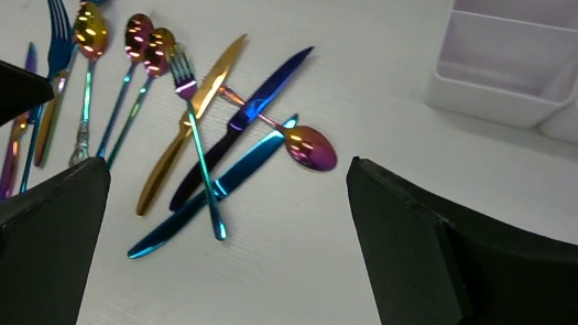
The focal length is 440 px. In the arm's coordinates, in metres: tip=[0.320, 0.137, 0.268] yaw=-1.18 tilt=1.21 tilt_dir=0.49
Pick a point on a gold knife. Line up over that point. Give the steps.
Gold knife: pixel (215, 77)
Going straight down, the gripper lands at: (305, 225)
Error right in the image: about -0.084 m
Error up in the image: about 0.153 m
Image right, in the arm's axes = (cos(yaw), sin(yaw)) = (cos(-1.18), sin(-1.18)) = (0.381, -0.925)
Image up, in the arm's axes = (-sin(yaw), cos(yaw)) = (0.925, 0.381)
Move = error right * image right + error up * image up = -0.084 * (0.381, -0.925) + 0.153 * (0.925, 0.381) = (0.110, 0.136) m
Goal = tip + move = (0.320, 0.137) + (0.110, 0.136) = (0.430, 0.273) m
Distance to move = sqrt(0.110^2 + 0.136^2) = 0.175 m
Already lined up (within 0.02 m)? 0.175 >= 0.02, so no
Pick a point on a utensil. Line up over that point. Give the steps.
Utensil: pixel (279, 79)
Going straight down, the gripper lands at: (305, 225)
Error right in the image: about -0.017 m
Error up in the image: about 0.141 m
Image right, in the arm's axes = (cos(yaw), sin(yaw)) = (cos(-1.18), sin(-1.18)) = (0.381, -0.925)
Image up, in the arm's axes = (-sin(yaw), cos(yaw)) = (0.925, 0.381)
Move = error right * image right + error up * image up = -0.017 * (0.381, -0.925) + 0.141 * (0.925, 0.381) = (0.124, 0.069) m
Goal = tip + move = (0.320, 0.137) + (0.124, 0.069) = (0.444, 0.206) m
Distance to move = sqrt(0.124^2 + 0.069^2) = 0.142 m
Already lined up (within 0.02 m)? 0.142 >= 0.02, so no
